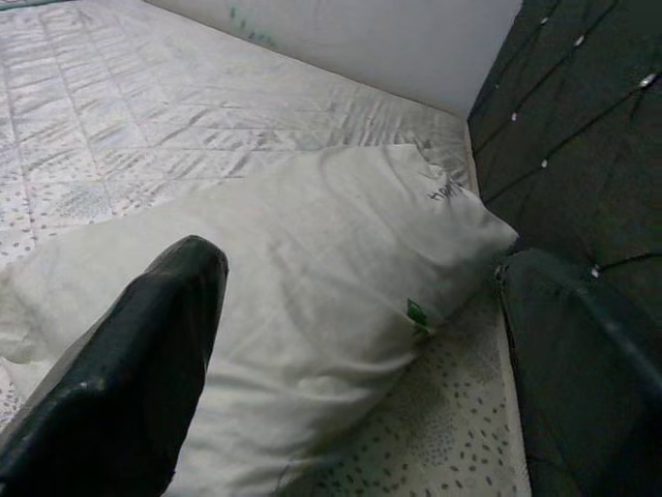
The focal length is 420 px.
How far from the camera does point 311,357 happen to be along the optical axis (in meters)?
0.34

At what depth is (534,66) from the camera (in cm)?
88.6

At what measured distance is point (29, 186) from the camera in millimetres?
589

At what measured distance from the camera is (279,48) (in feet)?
4.48

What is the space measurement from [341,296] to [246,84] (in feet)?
2.85

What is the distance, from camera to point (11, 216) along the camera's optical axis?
54.1cm

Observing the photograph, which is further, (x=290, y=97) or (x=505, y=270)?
(x=290, y=97)

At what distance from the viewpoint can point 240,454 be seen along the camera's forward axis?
28.3 centimetres

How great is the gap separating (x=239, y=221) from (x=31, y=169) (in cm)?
41.2

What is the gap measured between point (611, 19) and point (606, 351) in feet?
2.54

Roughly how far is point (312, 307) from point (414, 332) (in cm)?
12.2

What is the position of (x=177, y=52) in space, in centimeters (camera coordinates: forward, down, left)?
(111.3, -51.6, 41.4)

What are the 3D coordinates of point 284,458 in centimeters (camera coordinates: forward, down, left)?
(29.0, 14.6, 3.3)

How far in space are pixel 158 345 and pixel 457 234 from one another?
502mm

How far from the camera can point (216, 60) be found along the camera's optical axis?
1148mm

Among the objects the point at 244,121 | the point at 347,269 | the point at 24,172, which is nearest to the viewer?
the point at 347,269

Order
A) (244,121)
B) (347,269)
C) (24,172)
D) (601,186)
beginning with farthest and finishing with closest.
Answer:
(244,121), (24,172), (601,186), (347,269)

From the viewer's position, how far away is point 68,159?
656 millimetres

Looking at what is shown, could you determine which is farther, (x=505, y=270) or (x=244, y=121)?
(x=244, y=121)

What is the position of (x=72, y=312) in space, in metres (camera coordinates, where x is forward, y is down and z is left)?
(0.354, 0.055, 0.219)

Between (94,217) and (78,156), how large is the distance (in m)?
0.16

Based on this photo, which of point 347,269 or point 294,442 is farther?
point 347,269

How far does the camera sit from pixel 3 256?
1.620 ft
